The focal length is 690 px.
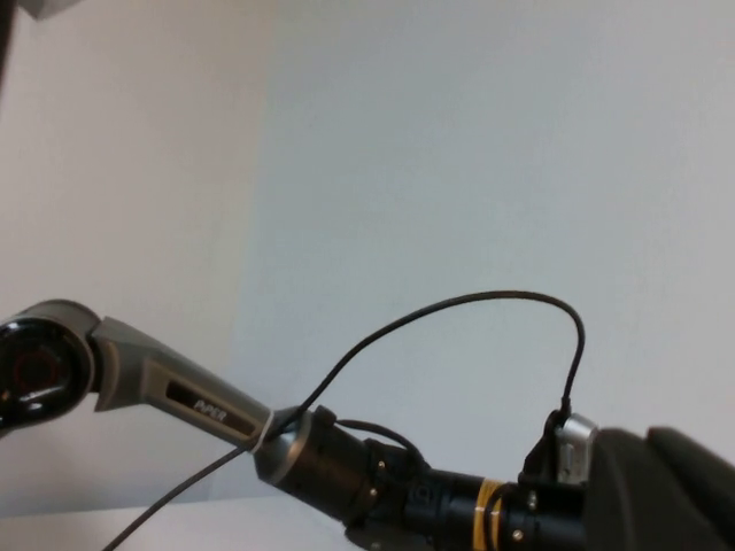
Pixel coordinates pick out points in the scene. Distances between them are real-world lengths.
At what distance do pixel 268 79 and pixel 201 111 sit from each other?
139 mm

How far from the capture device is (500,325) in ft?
2.85

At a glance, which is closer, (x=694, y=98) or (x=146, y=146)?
(x=694, y=98)

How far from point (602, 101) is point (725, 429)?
0.40 meters

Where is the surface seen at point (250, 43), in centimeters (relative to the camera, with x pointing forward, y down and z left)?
(122.2, -44.3, 19.5)

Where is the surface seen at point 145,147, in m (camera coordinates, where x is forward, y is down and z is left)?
(1.125, -0.238, 0.351)

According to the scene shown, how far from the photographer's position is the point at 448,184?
0.95 meters

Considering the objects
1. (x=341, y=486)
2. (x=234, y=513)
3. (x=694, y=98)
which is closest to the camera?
(x=341, y=486)

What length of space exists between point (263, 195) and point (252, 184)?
50 mm

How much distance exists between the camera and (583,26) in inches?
33.52

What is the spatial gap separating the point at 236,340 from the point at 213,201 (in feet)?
0.81

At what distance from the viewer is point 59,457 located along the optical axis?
108.4 cm

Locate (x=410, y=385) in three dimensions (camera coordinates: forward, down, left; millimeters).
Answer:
(950, 126, -67)

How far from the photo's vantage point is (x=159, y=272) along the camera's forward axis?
1.15m

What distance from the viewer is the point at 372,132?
1.06m

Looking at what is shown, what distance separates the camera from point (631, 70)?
0.81 metres

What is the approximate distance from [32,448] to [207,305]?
1.146ft

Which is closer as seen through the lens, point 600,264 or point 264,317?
point 600,264

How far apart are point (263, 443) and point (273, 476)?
2.5cm

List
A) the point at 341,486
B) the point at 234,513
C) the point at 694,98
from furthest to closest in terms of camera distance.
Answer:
1. the point at 234,513
2. the point at 694,98
3. the point at 341,486

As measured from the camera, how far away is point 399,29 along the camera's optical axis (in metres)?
1.04

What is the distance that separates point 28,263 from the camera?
103.6cm

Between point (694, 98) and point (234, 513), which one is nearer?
point (694, 98)
